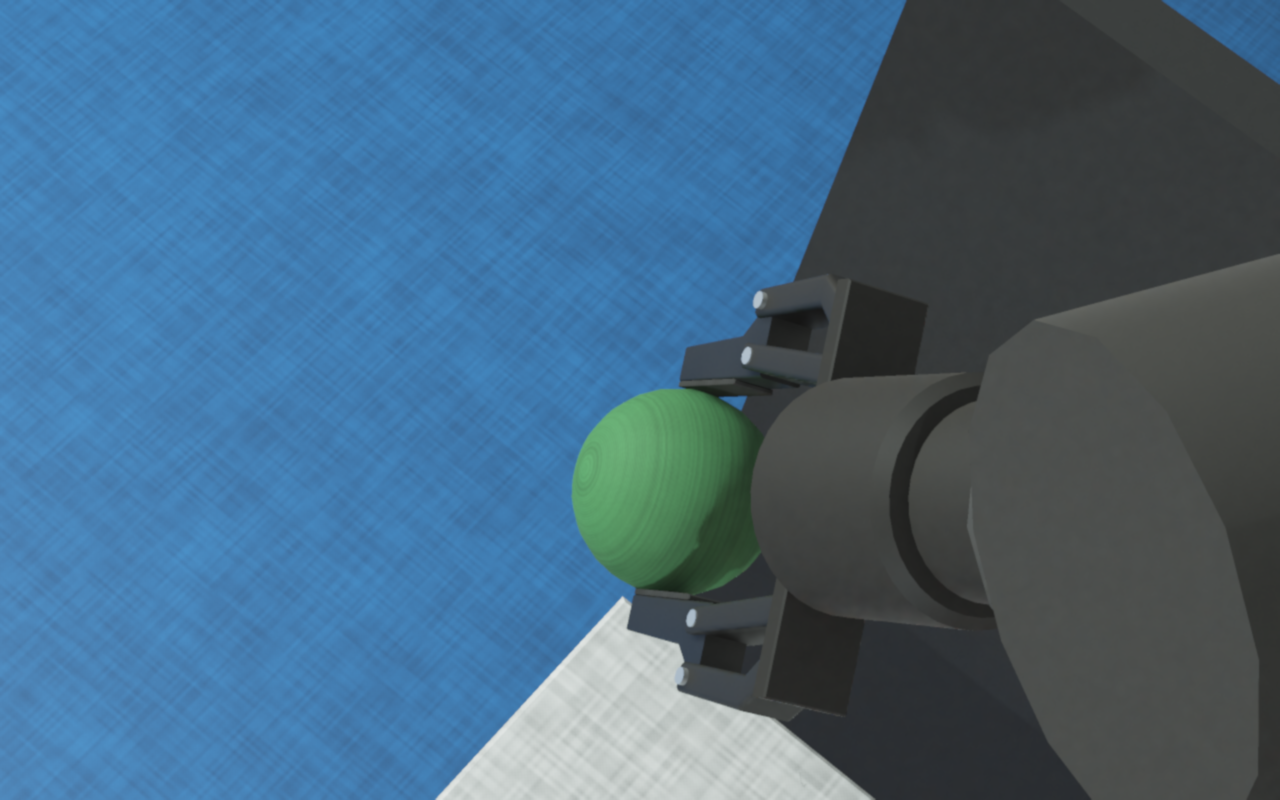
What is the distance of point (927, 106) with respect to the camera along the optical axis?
2.462ft

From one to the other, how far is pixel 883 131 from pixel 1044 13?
3.48 inches

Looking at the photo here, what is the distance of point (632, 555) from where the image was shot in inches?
27.75

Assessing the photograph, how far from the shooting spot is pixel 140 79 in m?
1.78

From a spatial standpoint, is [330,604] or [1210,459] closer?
[1210,459]

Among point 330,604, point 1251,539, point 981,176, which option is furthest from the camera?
point 330,604

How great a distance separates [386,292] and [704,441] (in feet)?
3.44

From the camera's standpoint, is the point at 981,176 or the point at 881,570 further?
the point at 981,176

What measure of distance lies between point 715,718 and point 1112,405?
1.510ft

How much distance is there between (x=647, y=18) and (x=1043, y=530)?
1.42 meters

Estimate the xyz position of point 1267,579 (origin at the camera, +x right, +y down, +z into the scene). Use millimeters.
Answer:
(101, 29, 427)

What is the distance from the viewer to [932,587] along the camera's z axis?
1.921 ft

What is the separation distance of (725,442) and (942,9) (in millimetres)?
132

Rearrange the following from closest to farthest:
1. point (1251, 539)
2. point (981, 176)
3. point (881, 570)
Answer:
point (1251, 539)
point (881, 570)
point (981, 176)

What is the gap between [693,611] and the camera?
679 millimetres

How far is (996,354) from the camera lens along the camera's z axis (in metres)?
0.49

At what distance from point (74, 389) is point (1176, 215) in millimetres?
1072

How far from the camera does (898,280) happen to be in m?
0.82

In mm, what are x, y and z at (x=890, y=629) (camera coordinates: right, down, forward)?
(91, 84, 966)

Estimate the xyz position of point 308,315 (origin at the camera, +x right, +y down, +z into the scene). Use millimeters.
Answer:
(-214, -55, 1714)

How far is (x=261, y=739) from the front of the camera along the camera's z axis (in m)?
1.57

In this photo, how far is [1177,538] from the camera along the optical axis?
0.44 metres

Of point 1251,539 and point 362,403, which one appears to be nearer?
point 1251,539
